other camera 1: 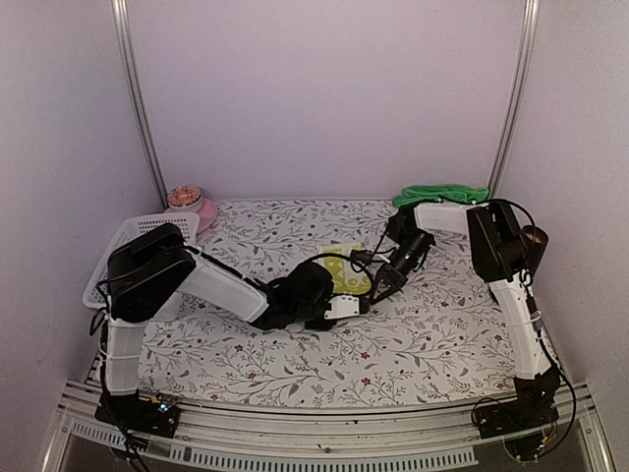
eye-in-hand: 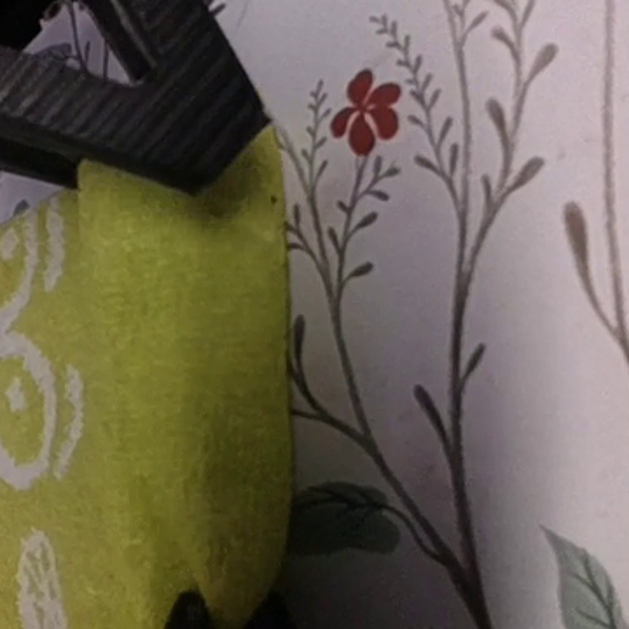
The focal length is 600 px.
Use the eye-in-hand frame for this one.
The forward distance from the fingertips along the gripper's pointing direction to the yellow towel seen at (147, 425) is 0.4 in.
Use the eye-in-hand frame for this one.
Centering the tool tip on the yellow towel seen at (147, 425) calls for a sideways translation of 0.5 in to the left.
